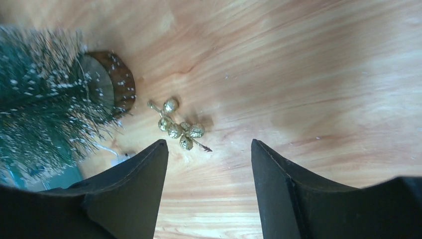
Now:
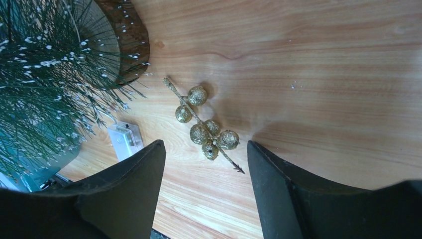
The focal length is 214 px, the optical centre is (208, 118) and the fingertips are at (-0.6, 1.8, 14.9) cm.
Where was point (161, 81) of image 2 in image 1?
[146, 106]
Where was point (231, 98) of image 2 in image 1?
[193, 100]
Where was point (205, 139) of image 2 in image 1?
[180, 134]
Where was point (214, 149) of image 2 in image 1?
[188, 140]
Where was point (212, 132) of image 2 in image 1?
[185, 129]
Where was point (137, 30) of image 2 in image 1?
[124, 72]
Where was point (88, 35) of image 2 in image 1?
[91, 81]
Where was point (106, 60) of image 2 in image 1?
[104, 96]
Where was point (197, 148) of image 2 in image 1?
[181, 153]
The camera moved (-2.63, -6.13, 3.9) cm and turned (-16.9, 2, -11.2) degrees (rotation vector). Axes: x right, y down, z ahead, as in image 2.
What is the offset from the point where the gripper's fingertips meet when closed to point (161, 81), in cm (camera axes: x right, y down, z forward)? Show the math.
Same point in image 1: (146, 106)
Lens distortion: small
Corrected for the turn = (146, 106) rotated by (16.9, -2, 11.2) degrees = (143, 25)
Disparity in y = 25 - 81 = -56 px
Pixels from centre = 25 - 118 = -93 px
Depth = (focal length · move down - pixels from centre · move ahead) / disparity = (214 · (-6.13) - (-93) · 3.9) / (-56) = (-1311.82 - (-362.7)) / (-56) = -949.12 / (-56) = 16.9 cm
Right of the camera = (x - centre x) · depth / focal length = (161 - 208) · 16.9 / 214 = -3.7 cm
Down from the camera = (y - centre y) · depth / focal length = (81 - 118) · 16.9 / 214 = -2.9 cm
From the fingertips = (right, down, depth) - fingertips = (-3.7, -2.9, 16.9) - (-0.6, 1.8, 14.9) = (-3.1, -4.7, 2.0) cm
Would closing now pinch that exact spot? no
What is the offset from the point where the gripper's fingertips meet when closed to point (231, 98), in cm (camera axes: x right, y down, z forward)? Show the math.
Same point in image 1: (193, 100)
Lens distortion: small
Corrected for the turn = (193, 100) rotated by (16.9, -2, 11.2) degrees = (195, 29)
Disparity in y = 29 - 98 = -69 px
Pixels from centre = 29 - 118 = -89 px
Depth = (focal length · move down - pixels from centre · move ahead) / disparity = (214 · (-6.13) - (-89) · 3.9) / (-69) = (-1311.82 - (-347.1)) / (-69) = -964.72 / (-69) = 14.0 cm
Right of the camera = (x - centre x) · depth / focal length = (231 - 208) · 14.0 / 214 = 1.5 cm
Down from the camera = (y - centre y) · depth / focal length = (98 - 118) · 14.0 / 214 = -1.3 cm
From the fingertips = (right, down, depth) - fingertips = (1.5, -1.3, 14.0) - (-0.6, 1.8, 14.9) = (2.1, -3.1, -0.9) cm
Would closing now pinch that exact spot? no
